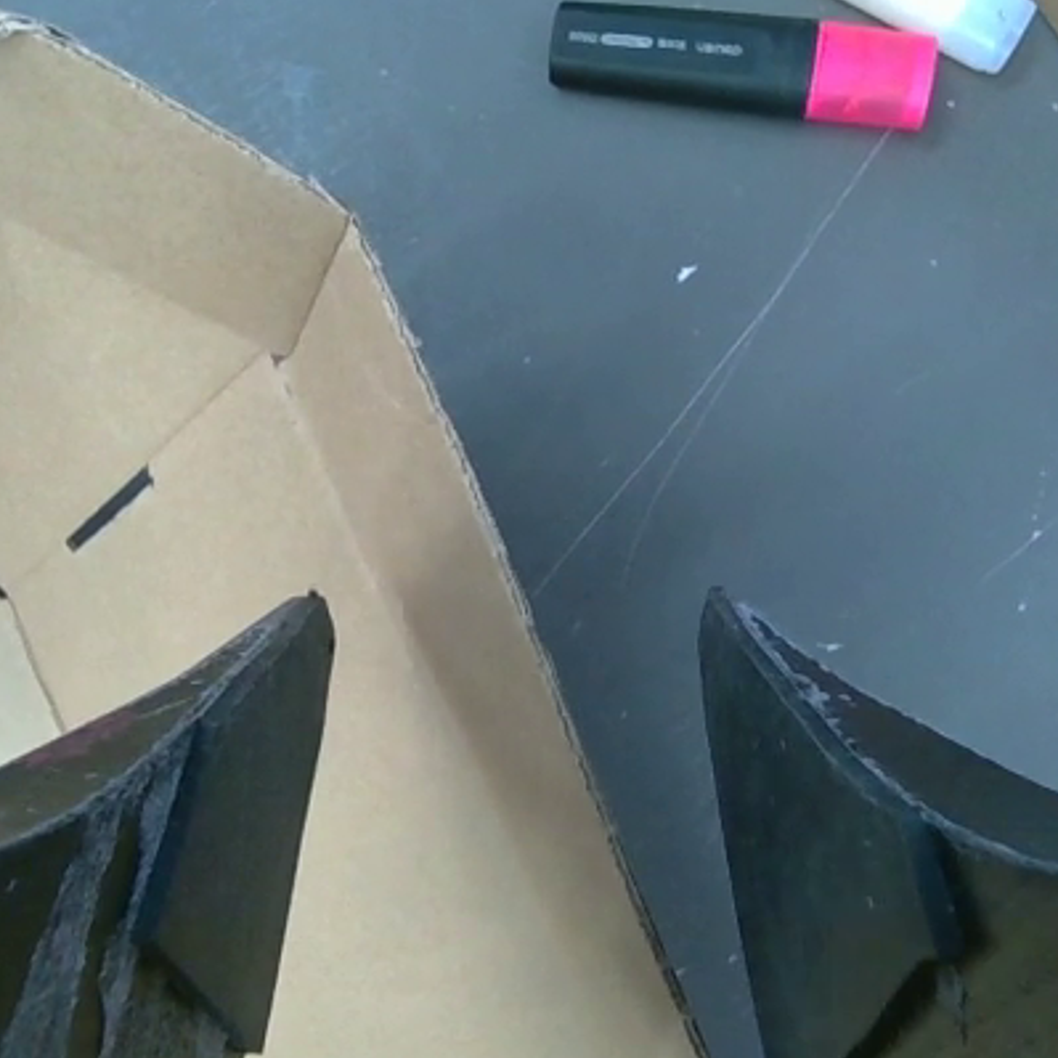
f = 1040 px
### What's the minimum gripper opening that fits around the pink marker seen at (791, 67)?
0.026 m.

### Give the depth of the pink marker seen at (791, 67) relative to the camera.
0.281 m.

### Please tell me how long the pink marker seen at (791, 67) is.
0.103 m.

### What depth would a depth sensor at the camera report for the cardboard seen at (107, 359)?
0.195 m.

